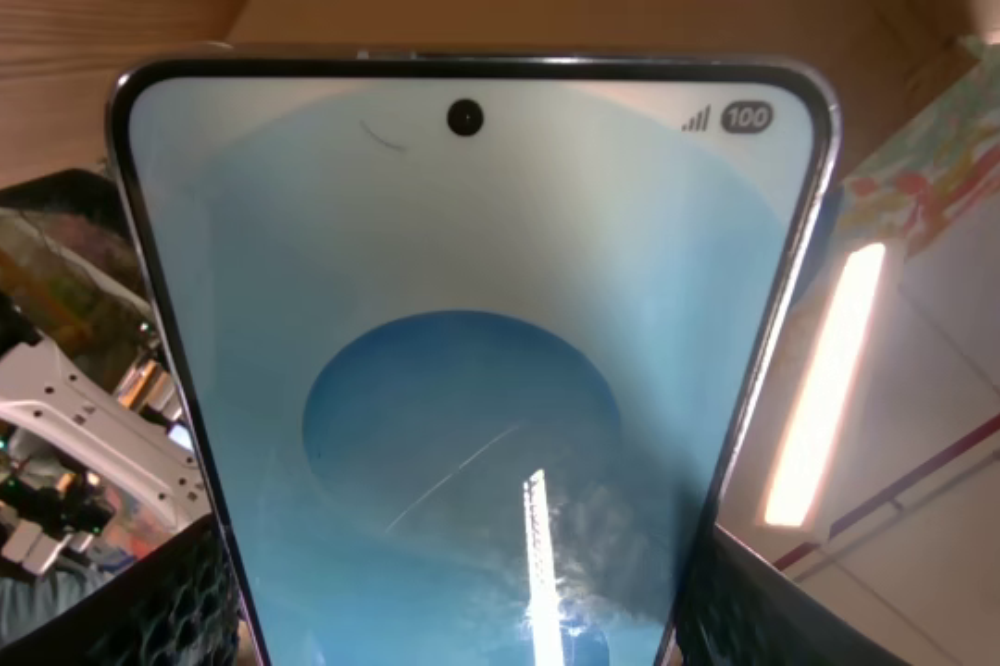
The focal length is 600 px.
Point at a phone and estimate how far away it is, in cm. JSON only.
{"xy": [469, 243], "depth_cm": 6.4}
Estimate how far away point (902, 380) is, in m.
2.56
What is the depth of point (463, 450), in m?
0.08
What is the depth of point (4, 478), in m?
1.43
